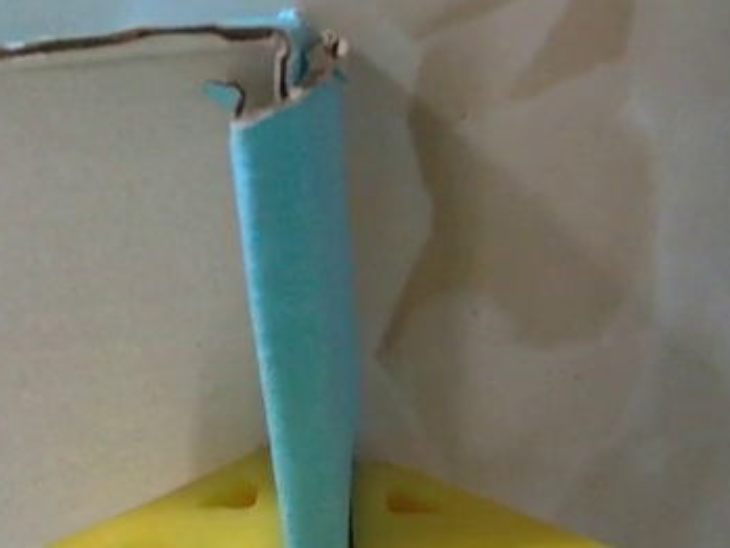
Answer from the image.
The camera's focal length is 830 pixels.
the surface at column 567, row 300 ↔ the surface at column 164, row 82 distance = 2 in
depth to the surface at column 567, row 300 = 4 in
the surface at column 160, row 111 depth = 3 in
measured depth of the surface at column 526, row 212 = 3 in
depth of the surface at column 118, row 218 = 3 in
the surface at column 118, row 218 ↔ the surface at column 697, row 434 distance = 3 in
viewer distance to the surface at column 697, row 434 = 4 in
